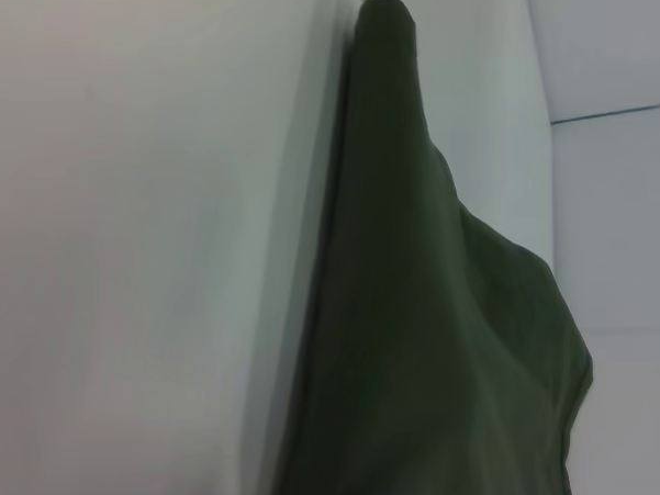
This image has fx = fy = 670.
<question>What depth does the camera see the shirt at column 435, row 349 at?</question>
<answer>From where the picture was taken, the shirt at column 435, row 349 is about 22cm away.</answer>
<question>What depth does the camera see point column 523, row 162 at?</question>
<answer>From where the picture was taken, point column 523, row 162 is about 78cm away.</answer>
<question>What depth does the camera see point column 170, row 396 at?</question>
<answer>From where the picture was taken, point column 170, row 396 is about 17cm away.</answer>
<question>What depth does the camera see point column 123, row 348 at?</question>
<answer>From where the picture was taken, point column 123, row 348 is about 15cm away.</answer>
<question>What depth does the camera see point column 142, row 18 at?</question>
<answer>From where the picture was taken, point column 142, row 18 is about 17cm away.</answer>
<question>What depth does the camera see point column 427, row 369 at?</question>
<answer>From where the picture was taken, point column 427, row 369 is about 22cm away.</answer>
